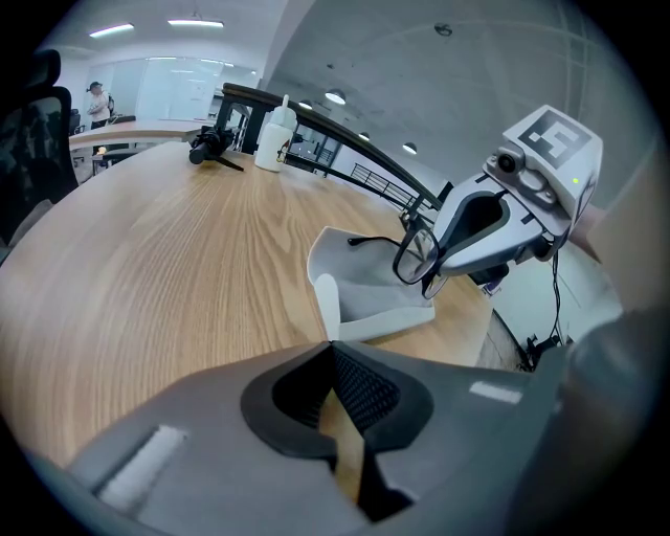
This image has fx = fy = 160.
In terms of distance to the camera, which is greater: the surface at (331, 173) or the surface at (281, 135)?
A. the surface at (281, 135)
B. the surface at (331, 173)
B
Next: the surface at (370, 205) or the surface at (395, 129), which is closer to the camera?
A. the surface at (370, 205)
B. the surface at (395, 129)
A
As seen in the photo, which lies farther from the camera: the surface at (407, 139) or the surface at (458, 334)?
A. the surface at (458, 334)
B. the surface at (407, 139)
B
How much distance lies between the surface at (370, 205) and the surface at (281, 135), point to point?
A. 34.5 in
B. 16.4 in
B
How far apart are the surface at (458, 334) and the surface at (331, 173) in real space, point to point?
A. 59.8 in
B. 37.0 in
B
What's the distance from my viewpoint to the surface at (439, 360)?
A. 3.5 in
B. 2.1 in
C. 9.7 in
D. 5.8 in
D
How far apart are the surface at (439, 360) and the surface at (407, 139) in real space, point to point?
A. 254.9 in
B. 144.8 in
A
